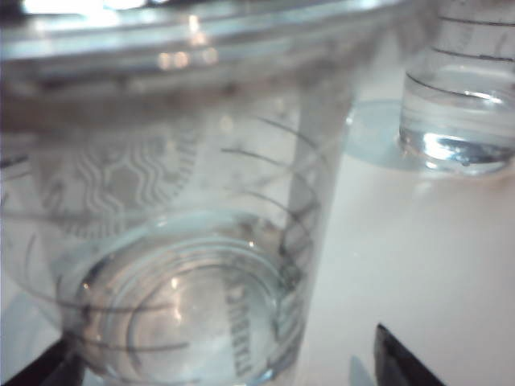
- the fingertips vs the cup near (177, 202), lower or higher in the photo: lower
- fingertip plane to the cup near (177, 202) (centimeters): 11.0
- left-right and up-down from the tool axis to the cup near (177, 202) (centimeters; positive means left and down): (4.0, 2.3)
